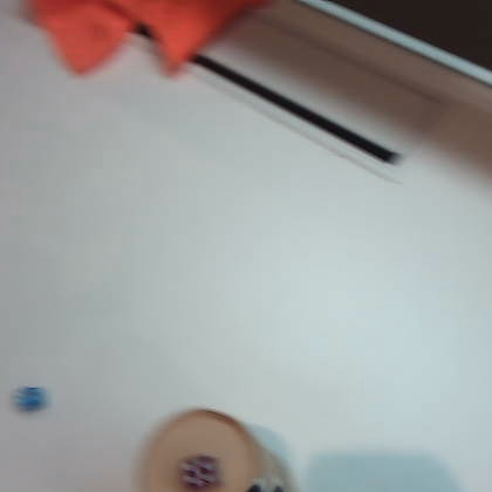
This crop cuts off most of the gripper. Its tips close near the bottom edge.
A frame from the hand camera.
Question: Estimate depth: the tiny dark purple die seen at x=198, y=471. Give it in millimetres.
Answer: Around 233 mm.

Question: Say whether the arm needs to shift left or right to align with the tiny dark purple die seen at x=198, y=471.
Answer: Should be left.

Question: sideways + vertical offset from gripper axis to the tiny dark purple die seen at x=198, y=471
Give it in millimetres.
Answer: The gripper should go 44 mm left and 111 mm down.

